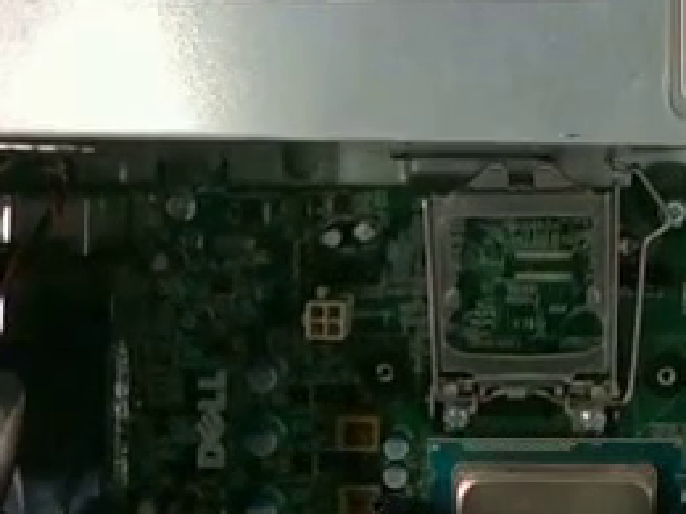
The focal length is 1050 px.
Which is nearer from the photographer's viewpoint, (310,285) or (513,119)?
(513,119)

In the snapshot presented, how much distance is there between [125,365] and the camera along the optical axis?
29.8 centimetres

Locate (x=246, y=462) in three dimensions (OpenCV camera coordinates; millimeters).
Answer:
(-25, 54, 295)

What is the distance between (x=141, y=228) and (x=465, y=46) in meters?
0.174

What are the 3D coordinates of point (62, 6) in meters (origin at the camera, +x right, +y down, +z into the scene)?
(-0.038, -0.034, 0.145)

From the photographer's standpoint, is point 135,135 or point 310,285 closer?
point 135,135

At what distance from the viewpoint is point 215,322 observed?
0.963 ft

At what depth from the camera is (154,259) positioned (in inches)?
11.56

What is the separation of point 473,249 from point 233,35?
150 mm

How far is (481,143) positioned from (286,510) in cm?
17.9

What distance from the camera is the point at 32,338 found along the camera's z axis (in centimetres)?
22.1

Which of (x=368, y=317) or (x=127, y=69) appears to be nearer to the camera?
(x=127, y=69)

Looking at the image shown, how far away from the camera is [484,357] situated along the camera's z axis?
0.278 meters

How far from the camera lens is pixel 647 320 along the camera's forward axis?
274mm

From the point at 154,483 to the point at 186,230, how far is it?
6.8cm

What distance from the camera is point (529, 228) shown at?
10.94 inches

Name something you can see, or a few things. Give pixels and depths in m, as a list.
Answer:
- socket (523, 288): 0.279 m
- grey sheet-metal power supply box (262, 48): 0.141 m

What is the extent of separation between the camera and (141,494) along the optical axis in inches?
11.80
